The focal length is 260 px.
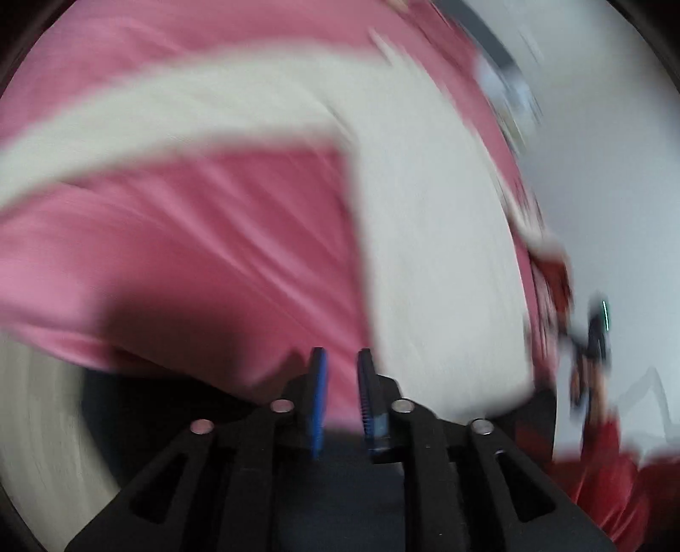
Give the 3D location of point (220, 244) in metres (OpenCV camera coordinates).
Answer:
(-0.069, -0.025, 0.139)

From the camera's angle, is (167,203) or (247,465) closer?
(247,465)

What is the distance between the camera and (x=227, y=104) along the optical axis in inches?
5.90

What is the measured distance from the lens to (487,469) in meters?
0.045

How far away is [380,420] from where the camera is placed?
0.231 ft

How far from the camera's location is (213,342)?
128 mm

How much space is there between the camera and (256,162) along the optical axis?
157 millimetres

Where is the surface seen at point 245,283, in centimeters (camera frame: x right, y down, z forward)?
(-5.5, -0.2, 14.4)

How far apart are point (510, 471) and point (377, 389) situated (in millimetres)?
54

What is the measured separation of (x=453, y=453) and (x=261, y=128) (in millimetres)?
219

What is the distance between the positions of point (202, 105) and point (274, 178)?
8.7cm

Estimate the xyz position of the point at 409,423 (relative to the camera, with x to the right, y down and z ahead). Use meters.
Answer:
(0.021, 0.040, 0.066)

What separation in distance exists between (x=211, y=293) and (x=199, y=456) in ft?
0.324

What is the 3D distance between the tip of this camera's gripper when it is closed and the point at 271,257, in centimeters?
7.0

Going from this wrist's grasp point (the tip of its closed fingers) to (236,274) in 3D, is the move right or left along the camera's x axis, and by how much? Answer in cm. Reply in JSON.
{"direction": "left", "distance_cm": 5.9}

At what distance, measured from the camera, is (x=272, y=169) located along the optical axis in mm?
163

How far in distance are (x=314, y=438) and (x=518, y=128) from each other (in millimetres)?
2365

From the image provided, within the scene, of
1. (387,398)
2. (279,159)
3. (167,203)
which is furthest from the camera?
(279,159)

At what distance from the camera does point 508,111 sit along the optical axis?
1331mm

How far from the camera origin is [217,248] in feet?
0.451

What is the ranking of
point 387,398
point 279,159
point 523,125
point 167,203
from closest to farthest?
point 387,398 → point 167,203 → point 279,159 → point 523,125

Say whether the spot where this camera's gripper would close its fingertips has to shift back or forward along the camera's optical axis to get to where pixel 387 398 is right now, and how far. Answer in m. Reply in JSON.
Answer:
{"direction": "back", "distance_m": 0.049}

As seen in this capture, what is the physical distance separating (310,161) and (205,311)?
13.2 centimetres

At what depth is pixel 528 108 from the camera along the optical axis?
1257mm

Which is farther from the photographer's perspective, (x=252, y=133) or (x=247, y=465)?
(x=252, y=133)

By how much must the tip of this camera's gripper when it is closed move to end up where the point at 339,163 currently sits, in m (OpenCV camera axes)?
(0.000, -0.136, 0.067)

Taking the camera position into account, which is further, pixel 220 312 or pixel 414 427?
pixel 220 312
